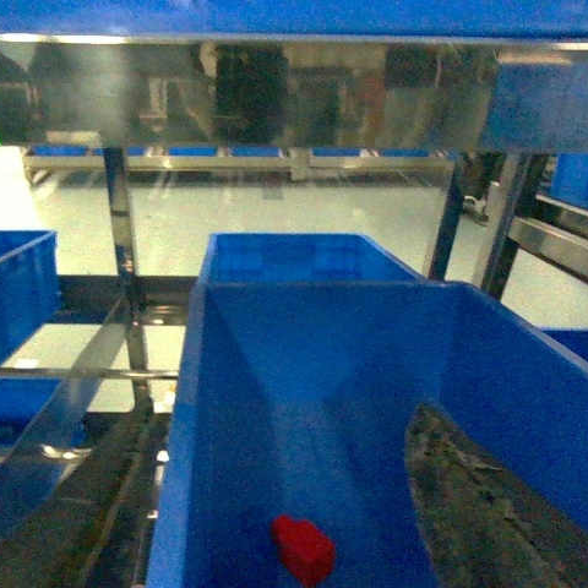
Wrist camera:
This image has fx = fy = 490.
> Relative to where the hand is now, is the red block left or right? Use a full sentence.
Relative to the gripper, the red block is on the right.
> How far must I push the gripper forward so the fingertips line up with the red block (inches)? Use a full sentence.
The remaining forward travel before the fingers are even with the red block is 6.8 in.
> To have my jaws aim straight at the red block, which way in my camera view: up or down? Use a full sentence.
Per the wrist feed, pointing the jaws at the red block needs a move down.
